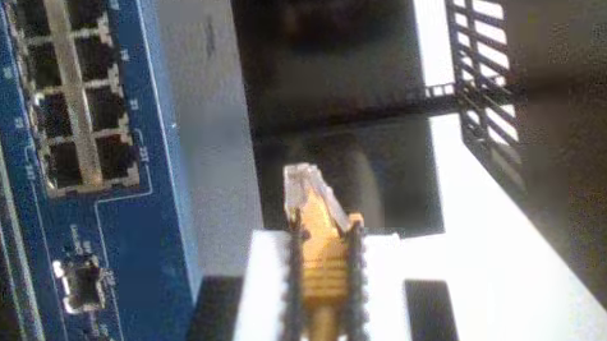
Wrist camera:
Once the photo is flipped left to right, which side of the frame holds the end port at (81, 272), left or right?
right
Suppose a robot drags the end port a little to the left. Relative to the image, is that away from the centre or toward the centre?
away from the centre
